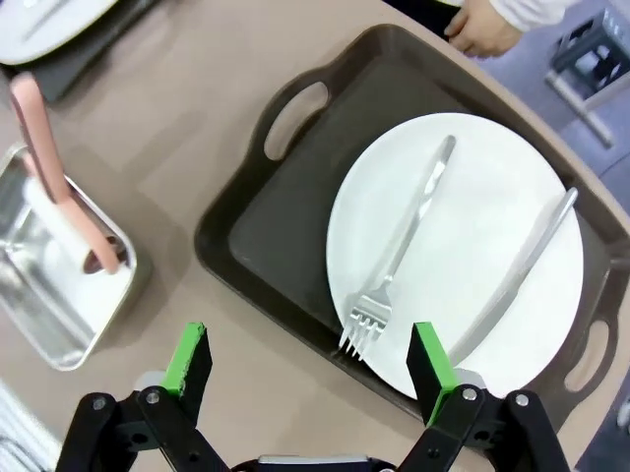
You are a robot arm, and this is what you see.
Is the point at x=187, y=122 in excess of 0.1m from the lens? yes
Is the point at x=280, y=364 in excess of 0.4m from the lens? no
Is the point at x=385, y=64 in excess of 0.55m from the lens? no
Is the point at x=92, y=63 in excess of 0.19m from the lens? yes
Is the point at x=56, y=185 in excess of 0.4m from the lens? no
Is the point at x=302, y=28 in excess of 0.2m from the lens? yes
